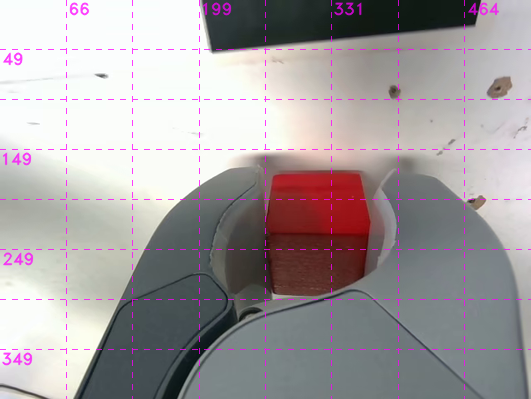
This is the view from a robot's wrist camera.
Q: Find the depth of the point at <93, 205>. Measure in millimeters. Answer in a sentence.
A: Seen from the camera, the point at <93, 205> lies at a depth of 193 millimetres.
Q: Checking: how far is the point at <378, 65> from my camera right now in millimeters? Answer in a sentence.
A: The z-distance from the camera to the point at <378, 65> is 125 millimetres.
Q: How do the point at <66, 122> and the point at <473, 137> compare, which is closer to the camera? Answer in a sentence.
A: Comparing the point at <66, 122> and the point at <473, 137>, the smaller distance from the camera belongs to the point at <473, 137>.
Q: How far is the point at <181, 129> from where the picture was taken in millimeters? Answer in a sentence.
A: The z-distance from the camera to the point at <181, 129> is 155 millimetres.
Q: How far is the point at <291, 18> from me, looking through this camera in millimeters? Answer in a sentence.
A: The distance between the lens and the point at <291, 18> is 120 millimetres.
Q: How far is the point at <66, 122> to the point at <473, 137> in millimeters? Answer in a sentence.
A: The real-world distance between the point at <66, 122> and the point at <473, 137> is approximately 190 millimetres.
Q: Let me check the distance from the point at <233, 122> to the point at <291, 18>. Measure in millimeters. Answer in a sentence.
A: The straight-line distance between the point at <233, 122> and the point at <291, 18> is 49 millimetres.
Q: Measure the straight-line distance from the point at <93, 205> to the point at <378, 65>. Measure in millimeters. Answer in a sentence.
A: The point at <93, 205> and the point at <378, 65> sit about 171 millimetres from each other.
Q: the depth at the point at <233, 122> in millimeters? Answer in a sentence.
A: Along the camera's viewing axis, the point at <233, 122> is 149 millimetres out.
